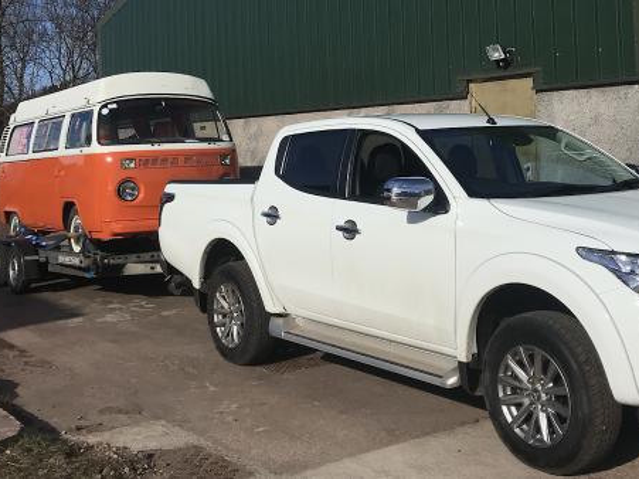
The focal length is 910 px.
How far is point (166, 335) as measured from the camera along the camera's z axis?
8866 millimetres

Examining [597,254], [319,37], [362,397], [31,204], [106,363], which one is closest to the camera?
[597,254]

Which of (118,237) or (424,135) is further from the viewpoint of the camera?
(118,237)

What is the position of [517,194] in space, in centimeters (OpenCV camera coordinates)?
(117, -26, 538)

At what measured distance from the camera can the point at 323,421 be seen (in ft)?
19.3

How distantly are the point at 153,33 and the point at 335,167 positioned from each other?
15264 mm

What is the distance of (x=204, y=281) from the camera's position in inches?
305

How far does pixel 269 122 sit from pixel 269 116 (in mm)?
105

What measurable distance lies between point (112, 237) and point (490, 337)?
20.5 ft

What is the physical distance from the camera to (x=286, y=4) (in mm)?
16202

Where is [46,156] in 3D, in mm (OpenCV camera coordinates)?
(-3527, -1069, 11829)

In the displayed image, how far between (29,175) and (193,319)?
168 inches

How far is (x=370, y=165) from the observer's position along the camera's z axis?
6225 mm

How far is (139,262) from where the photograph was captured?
10495 mm

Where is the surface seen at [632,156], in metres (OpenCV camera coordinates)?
(3.64, -0.96, 10.54)

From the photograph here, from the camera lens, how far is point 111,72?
22.8 meters

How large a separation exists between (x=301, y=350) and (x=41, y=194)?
5739mm

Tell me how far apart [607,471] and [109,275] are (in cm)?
703

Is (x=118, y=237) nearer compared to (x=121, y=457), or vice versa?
(x=121, y=457)

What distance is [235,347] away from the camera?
727 centimetres

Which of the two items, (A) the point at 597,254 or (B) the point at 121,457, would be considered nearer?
(A) the point at 597,254

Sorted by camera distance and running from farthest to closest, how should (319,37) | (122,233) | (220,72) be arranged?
(220,72) → (319,37) → (122,233)

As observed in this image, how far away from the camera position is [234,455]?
530 centimetres
